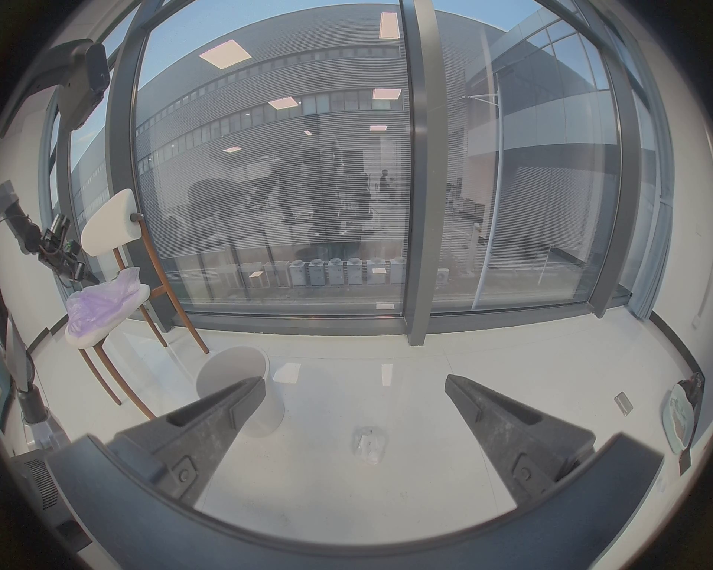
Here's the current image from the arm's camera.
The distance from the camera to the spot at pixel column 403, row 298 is 89.3 cm.
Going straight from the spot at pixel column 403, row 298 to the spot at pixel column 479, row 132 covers 78.2 cm.
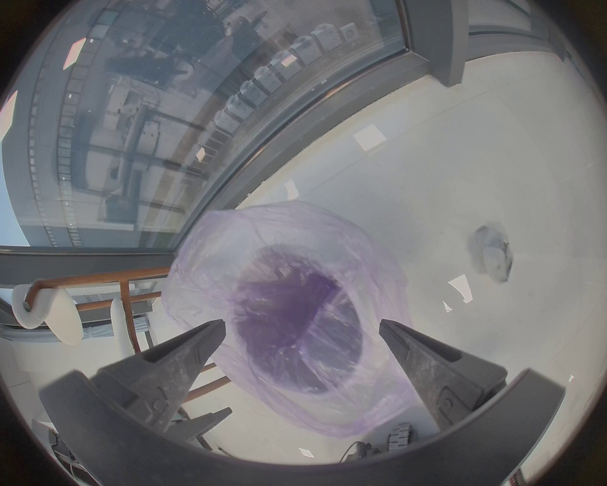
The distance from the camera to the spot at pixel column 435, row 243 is 29.5 cm.
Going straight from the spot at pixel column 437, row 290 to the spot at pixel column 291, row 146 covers 53.0 cm.
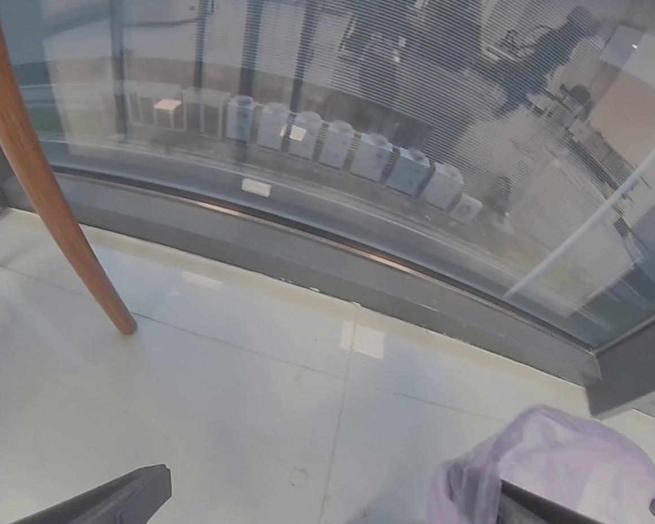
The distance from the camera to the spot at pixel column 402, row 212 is 51.4 cm.
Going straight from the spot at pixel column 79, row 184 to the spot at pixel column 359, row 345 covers 59.2 cm.
